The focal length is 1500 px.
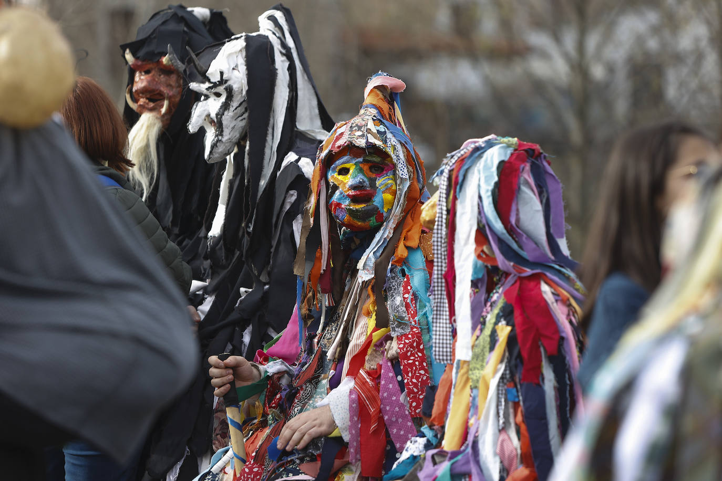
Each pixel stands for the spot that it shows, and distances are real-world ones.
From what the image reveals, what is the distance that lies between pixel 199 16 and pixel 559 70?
15884 millimetres

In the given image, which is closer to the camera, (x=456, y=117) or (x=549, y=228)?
(x=549, y=228)

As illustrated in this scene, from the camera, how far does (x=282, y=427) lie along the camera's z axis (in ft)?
20.5

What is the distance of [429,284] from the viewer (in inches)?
233

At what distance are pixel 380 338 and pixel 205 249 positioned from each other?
97.7 inches

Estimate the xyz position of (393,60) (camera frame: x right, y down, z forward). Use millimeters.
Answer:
(693, -3862, 32281)

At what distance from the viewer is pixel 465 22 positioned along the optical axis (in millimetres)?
25562

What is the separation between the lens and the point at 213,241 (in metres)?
7.76

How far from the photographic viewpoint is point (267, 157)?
7.54m

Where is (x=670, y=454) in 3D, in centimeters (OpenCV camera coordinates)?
(44, 31, 216)

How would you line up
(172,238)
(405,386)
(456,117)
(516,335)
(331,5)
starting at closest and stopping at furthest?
(516,335) < (405,386) < (172,238) < (456,117) < (331,5)

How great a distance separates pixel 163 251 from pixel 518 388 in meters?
2.08

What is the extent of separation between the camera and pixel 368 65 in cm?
3316

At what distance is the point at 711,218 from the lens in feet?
7.51

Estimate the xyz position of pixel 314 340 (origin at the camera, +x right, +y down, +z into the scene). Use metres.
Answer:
(-0.20, 0.44, 6.57)

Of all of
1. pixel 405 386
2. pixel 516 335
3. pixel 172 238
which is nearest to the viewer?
pixel 516 335

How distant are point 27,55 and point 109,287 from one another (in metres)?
0.40

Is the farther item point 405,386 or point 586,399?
point 405,386

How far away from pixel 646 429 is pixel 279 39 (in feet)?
19.4

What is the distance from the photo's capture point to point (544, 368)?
4461 mm

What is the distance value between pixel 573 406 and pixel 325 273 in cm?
217

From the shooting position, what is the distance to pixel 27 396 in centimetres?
236

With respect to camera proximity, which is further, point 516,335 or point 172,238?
point 172,238
